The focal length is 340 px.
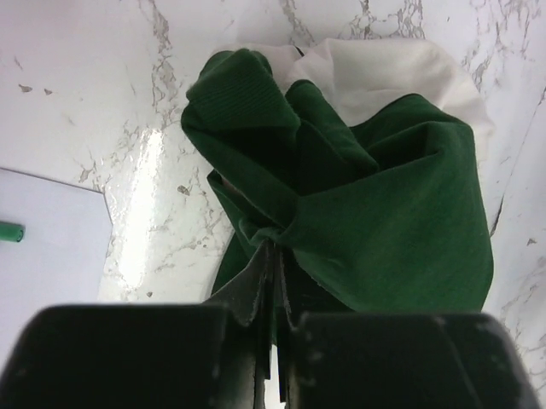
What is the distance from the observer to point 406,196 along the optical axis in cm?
12.6

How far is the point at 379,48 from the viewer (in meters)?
0.253

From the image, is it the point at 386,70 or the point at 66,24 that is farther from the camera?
the point at 386,70

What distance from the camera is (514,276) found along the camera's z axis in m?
0.352

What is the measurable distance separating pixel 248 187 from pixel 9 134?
21.9cm

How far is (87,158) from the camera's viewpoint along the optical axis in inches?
9.65

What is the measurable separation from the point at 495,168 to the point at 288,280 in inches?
11.96

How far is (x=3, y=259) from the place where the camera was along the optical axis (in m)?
0.250

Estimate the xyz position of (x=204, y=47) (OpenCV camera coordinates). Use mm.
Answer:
(-54, -116, 242)

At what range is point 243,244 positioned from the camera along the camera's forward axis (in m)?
0.266

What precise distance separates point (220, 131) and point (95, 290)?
22.9cm

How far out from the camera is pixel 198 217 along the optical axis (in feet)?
0.891

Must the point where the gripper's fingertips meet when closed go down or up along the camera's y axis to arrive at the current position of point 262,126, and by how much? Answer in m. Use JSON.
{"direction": "up", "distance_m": 0.045}

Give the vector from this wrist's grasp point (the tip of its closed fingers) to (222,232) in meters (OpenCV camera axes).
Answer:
(-0.045, 0.003, 0.129)

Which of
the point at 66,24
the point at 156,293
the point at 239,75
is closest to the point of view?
the point at 239,75

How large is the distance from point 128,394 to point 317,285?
0.224 feet

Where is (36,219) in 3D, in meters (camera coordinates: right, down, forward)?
(-0.181, 0.010, 0.248)

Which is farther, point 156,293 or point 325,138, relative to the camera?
point 156,293

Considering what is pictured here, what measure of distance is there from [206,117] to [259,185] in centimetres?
2.8

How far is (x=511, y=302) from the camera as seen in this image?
0.359m

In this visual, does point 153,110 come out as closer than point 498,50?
Yes

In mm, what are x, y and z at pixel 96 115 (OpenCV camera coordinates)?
(-131, -65, 239)

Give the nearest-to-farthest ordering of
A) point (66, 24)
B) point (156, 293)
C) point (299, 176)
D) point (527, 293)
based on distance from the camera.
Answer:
point (299, 176) → point (66, 24) → point (156, 293) → point (527, 293)

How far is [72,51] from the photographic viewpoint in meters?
0.227

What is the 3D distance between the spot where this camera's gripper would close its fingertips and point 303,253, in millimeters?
26

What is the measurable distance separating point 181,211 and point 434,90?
0.216m

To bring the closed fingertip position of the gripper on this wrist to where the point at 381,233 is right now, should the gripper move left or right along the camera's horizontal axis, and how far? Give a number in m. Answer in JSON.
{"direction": "right", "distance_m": 0.041}
